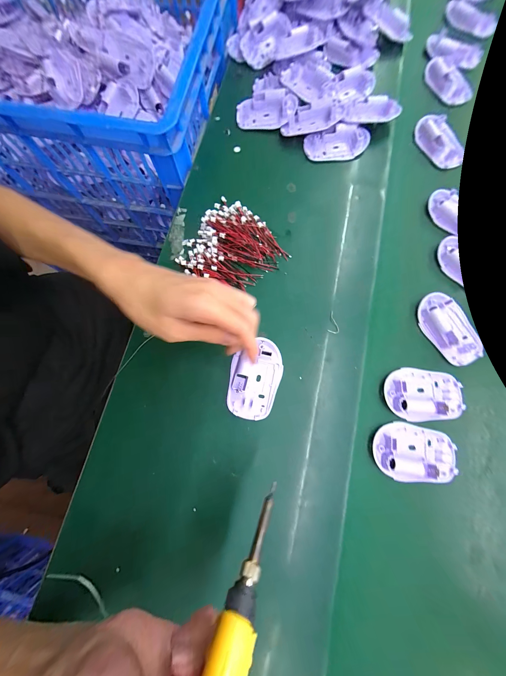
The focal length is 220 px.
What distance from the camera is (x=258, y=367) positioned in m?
0.284

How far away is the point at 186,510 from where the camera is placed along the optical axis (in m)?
0.255

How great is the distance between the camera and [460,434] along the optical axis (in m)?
0.270

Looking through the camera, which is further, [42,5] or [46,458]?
[42,5]

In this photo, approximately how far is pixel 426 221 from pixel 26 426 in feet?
2.027

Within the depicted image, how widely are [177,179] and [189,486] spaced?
0.439m

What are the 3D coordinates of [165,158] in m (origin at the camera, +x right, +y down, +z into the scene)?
(-0.126, -0.258, 0.323)

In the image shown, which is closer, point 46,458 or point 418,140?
point 46,458

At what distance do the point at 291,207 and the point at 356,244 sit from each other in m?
0.110

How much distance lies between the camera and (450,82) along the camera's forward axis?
0.365 metres

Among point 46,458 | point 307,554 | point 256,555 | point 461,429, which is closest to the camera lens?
point 256,555

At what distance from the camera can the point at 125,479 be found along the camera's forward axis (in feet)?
0.870

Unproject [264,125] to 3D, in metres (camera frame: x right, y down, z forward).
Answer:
(0.018, -0.345, 0.365)

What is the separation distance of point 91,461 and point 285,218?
409 mm

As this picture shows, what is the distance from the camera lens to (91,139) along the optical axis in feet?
1.027

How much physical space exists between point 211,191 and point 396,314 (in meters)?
0.366

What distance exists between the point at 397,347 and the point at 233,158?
1.257 ft

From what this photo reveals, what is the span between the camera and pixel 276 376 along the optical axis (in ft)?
0.920

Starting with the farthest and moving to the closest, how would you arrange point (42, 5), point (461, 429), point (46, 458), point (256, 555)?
point (42, 5), point (46, 458), point (461, 429), point (256, 555)

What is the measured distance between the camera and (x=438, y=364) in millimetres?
287

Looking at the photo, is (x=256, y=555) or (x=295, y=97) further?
(x=295, y=97)

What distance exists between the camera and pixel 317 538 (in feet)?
0.793

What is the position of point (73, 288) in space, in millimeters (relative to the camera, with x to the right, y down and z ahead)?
(-247, -69, 309)
